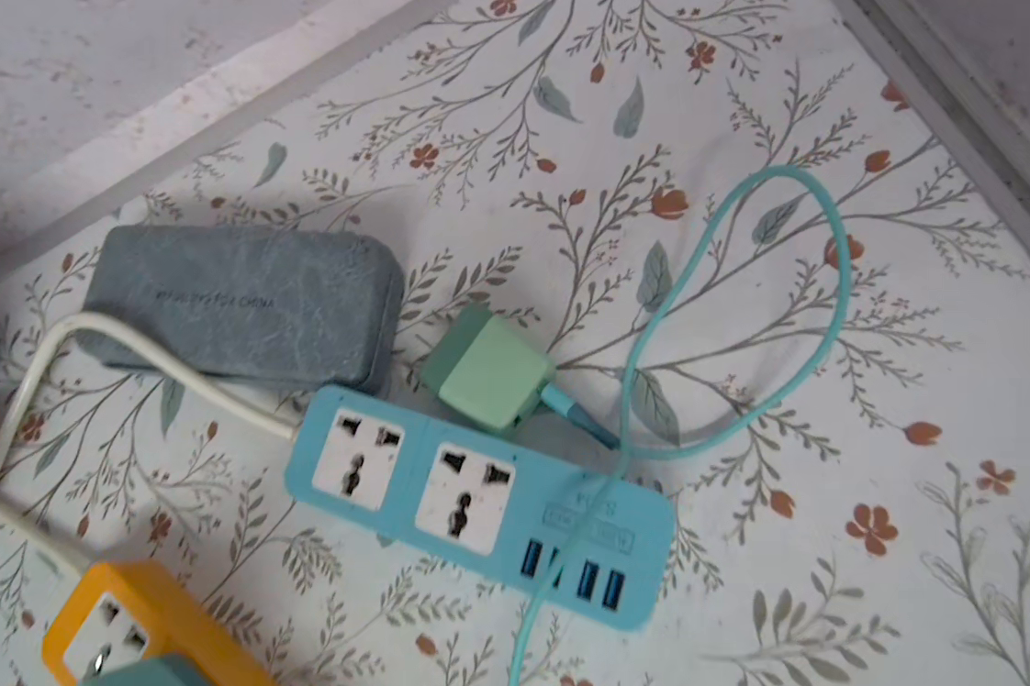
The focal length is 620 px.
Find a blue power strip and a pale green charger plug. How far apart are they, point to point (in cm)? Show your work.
Blue power strip: pixel (447, 489), depth ≈ 24.8 cm
Pale green charger plug: pixel (490, 374), depth ≈ 26.0 cm
Offset in the image plane ≈ 4.7 cm
Depth offset = 26.0 − 24.8 = 1.2 cm
Total distance = √(offset in the image plane² + depth offset²) = √(4.7² + 1.2²) = 4.9 cm
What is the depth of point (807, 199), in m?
0.269
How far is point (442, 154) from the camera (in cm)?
32.3
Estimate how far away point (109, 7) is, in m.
0.329
